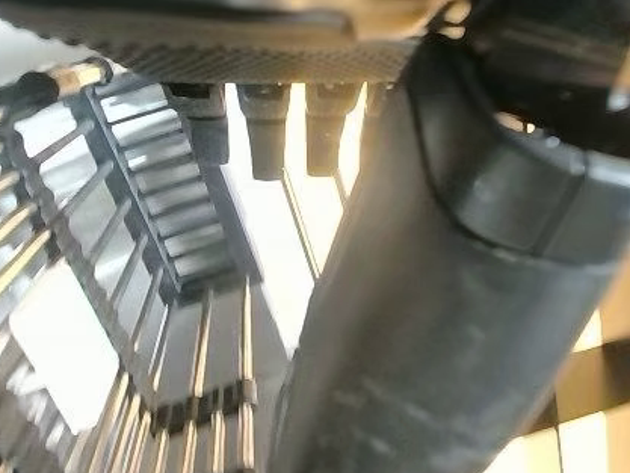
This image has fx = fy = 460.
In camera coordinates, pixel [429, 345] has a depth of 60mm.
The extra depth of pixel [231, 71] over pixel [154, 12] is 27mm.
Checking pixel [26, 173] against pixel [247, 71], the one with less depth is pixel [247, 71].
Seen from the camera, pixel [523, 52] lies at a depth of 50mm.
The image puts pixel [414, 435] at a depth of 69mm.
